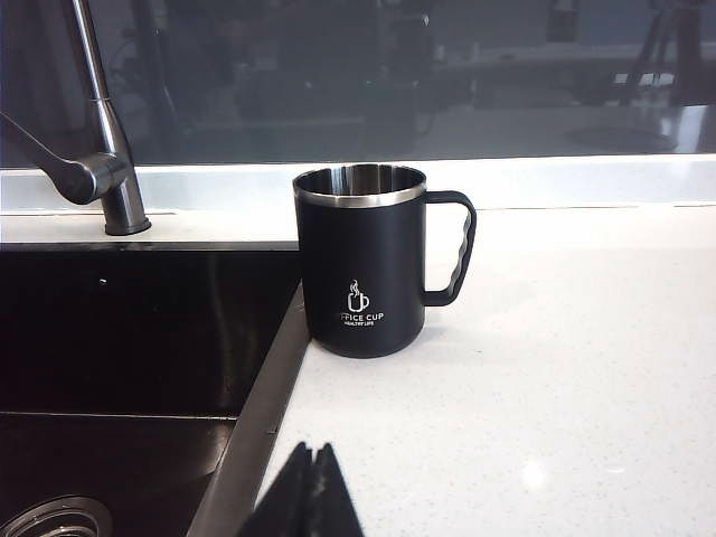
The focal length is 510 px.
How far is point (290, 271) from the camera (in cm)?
49.5
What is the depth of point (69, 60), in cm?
58.7
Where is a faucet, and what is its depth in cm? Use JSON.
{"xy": [105, 173], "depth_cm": 51.3}
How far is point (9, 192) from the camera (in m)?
0.64
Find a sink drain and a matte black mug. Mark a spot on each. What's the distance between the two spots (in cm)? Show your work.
Sink drain: at (71, 515), depth ≈ 46.7 cm
Matte black mug: at (361, 212), depth ≈ 28.6 cm
Gap in the image plane ≈ 37.3 cm
Depth gap = 46.7 - 28.6 = 18.1 cm
Straight-line distance = √(gap in the image plane² + depth gap²) = √(37.3² + 18.1²) = 41.5 cm
